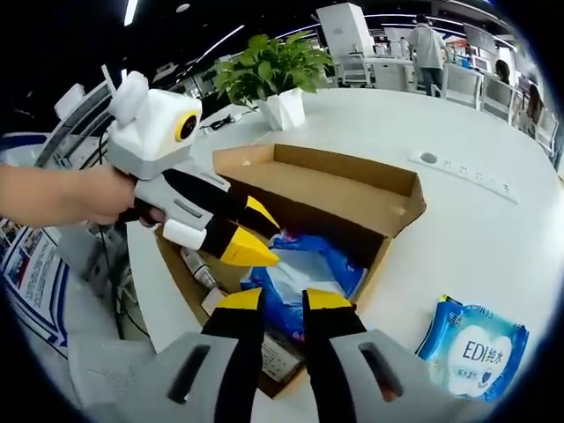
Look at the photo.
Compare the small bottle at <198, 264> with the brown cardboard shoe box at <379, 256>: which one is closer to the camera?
brown cardboard shoe box
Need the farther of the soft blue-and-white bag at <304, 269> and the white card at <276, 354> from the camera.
soft blue-and-white bag
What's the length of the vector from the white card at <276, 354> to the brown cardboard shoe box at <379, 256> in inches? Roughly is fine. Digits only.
5
